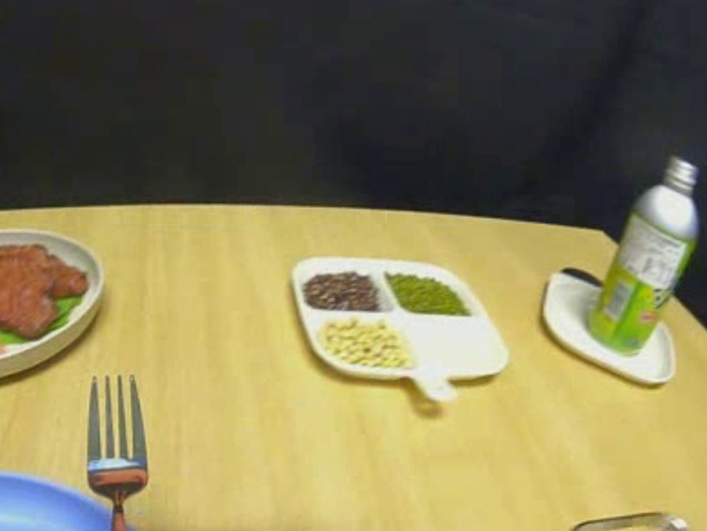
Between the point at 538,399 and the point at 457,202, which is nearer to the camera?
the point at 538,399

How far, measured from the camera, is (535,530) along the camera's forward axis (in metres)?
0.317

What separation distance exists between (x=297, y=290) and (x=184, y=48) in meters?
0.378

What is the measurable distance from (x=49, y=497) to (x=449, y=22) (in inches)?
28.28

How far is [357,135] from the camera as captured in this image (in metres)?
0.746

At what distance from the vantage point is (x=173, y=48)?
0.638 metres

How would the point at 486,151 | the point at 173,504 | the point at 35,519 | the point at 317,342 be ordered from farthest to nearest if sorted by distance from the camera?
the point at 486,151, the point at 317,342, the point at 173,504, the point at 35,519

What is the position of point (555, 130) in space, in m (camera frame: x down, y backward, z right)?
(-0.225, -0.800, 0.301)

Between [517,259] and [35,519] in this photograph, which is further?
[517,259]

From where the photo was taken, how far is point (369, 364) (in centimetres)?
41.7

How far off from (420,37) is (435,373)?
49.6cm

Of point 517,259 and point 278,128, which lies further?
point 278,128

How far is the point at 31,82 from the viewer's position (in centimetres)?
61.7

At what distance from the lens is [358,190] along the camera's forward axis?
0.784m

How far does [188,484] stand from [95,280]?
0.744 feet

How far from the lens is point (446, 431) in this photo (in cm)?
38.5

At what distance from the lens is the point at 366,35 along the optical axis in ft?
2.231

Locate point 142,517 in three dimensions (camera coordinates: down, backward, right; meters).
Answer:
(0.153, -0.273, -0.106)

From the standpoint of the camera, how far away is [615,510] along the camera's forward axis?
13.45 inches

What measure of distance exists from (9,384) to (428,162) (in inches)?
23.83

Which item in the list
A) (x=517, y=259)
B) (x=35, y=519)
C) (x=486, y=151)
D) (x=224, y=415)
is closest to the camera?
(x=35, y=519)

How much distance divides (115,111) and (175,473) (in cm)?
53.0

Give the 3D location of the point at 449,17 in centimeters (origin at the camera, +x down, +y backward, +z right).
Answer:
(-35.4, -68.8, 15.0)
